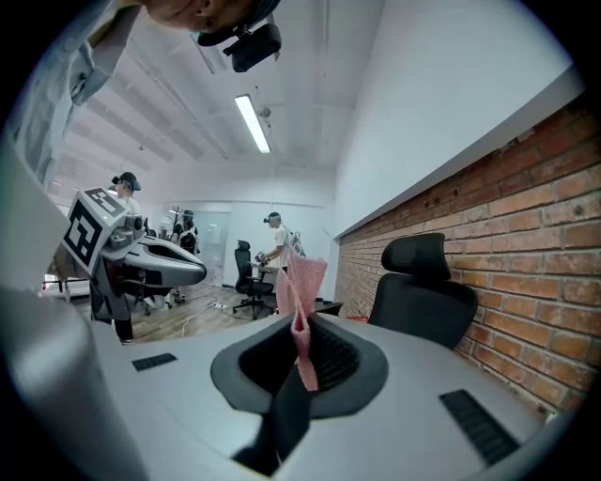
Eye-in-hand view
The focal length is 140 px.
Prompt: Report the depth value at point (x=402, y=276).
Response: 641mm

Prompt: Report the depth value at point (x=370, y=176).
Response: 1102mm

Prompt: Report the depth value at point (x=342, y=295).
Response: 2228mm

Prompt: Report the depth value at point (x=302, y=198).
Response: 3210mm

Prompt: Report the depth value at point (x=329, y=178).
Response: 3196mm

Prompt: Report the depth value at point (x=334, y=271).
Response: 2947mm

